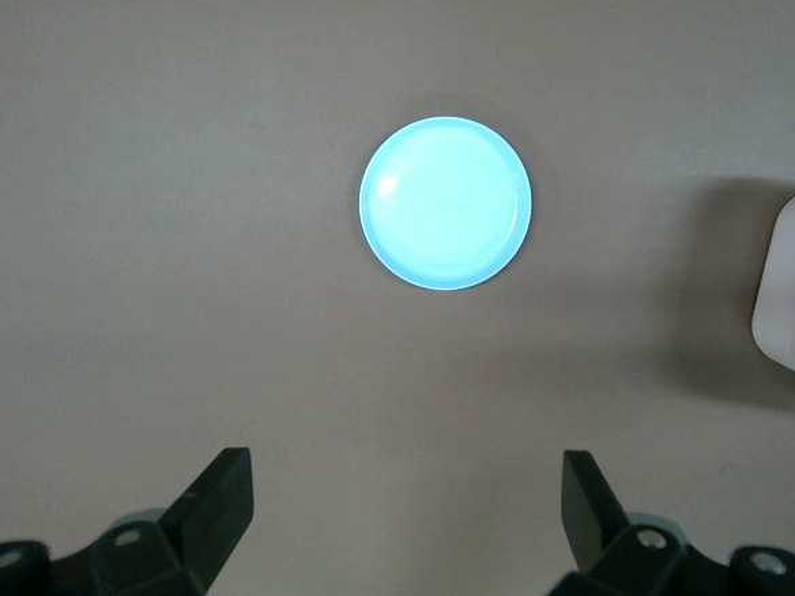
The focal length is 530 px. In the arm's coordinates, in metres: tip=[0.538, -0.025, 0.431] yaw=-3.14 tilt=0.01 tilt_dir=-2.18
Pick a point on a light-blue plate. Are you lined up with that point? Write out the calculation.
Light-blue plate: pixel (445, 196)
Where the gripper would land: (429, 305)
Error right in the picture ≈ 0.021 m
Error up in the picture ≈ 0.121 m
Picture right, in the arm's axes = (cos(yaw), sin(yaw)) = (cos(-3.14), sin(-3.14)) = (-1.000, -0.002)
Picture up, in the arm's axes = (-sin(yaw), cos(yaw)) = (0.002, -1.000)
Move = error right · picture right + error up · picture up = 0.021 · (-1.000, -0.002) + 0.121 · (0.002, -1.000) = (-0.021, -0.121) m
Target = tip + move = (0.538, -0.025) + (-0.021, -0.121) = (0.517, -0.146) m
Distance to move = √((-0.021)² + (-0.121)²) = 0.123 m
Lined up (within 0.02 m)? 0.123 ≥ 0.02, so no
